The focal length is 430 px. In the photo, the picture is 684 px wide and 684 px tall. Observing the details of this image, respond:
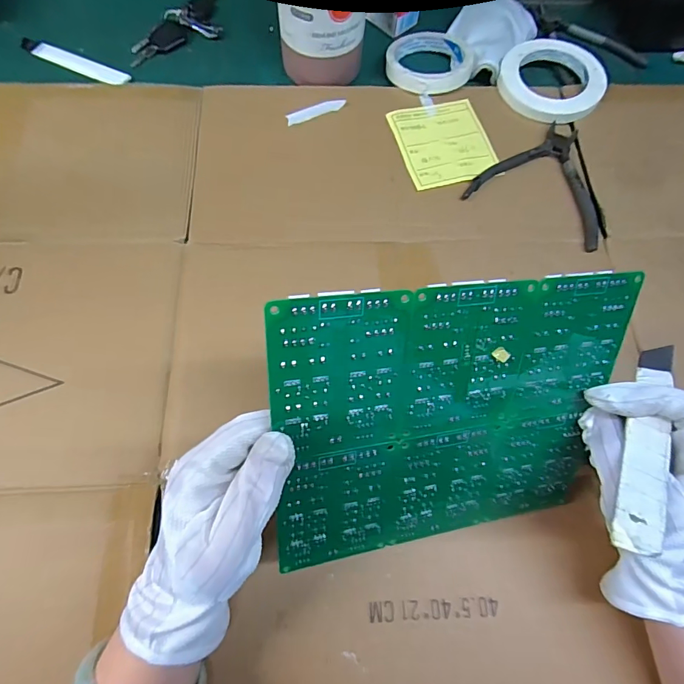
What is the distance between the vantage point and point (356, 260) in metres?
0.391

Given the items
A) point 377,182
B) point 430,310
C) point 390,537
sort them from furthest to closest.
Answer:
1. point 377,182
2. point 390,537
3. point 430,310

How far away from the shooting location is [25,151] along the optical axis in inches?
16.54

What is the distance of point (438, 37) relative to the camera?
0.491 meters

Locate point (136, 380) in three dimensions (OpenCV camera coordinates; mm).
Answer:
(-163, 31, 341)

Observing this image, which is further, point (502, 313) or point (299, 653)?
point (299, 653)

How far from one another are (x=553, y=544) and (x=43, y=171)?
547mm

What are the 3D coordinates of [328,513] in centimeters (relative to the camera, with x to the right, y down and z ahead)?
(-0.8, 10.0, 25.0)

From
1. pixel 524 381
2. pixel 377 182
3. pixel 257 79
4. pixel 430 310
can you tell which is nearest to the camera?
pixel 430 310

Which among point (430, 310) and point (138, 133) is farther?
point (138, 133)

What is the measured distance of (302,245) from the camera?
1.304 feet

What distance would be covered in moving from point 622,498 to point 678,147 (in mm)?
402

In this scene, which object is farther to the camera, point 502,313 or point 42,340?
point 42,340

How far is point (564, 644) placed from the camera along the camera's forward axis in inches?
11.52

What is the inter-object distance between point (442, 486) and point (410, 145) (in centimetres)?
34.0

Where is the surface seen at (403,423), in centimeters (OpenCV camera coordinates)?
(3.4, 4.5, 23.6)

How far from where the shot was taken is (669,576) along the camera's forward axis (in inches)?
9.42

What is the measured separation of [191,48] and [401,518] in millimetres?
543

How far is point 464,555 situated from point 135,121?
0.502 metres

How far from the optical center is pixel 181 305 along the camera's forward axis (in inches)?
14.57

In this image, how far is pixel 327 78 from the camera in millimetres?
478

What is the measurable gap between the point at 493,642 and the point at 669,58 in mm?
654

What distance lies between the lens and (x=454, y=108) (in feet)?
1.512
